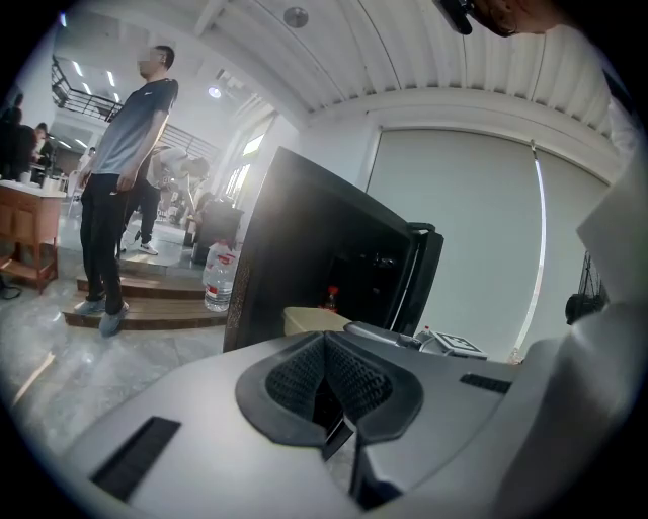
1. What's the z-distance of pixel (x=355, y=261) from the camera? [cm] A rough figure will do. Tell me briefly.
The camera's distance to pixel (x=355, y=261) comes out to 49 centimetres.
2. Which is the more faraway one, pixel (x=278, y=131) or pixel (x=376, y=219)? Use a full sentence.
Of the two, pixel (x=278, y=131) and pixel (x=376, y=219), the farther is pixel (x=278, y=131).
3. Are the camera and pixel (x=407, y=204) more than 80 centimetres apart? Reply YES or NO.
YES.
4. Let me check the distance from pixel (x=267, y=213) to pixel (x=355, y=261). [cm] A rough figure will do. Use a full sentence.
Measured in 3D, the distance from pixel (x=267, y=213) to pixel (x=355, y=261) is 35 centimetres.
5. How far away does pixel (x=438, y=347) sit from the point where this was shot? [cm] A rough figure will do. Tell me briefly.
The picture puts pixel (x=438, y=347) at a depth of 13 centimetres.
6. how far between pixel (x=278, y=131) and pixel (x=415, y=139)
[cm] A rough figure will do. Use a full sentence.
Measured in 3D, the distance from pixel (x=278, y=131) to pixel (x=415, y=139) is 268 centimetres.
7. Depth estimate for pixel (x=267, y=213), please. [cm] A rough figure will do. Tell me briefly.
The z-distance from the camera to pixel (x=267, y=213) is 21 centimetres.
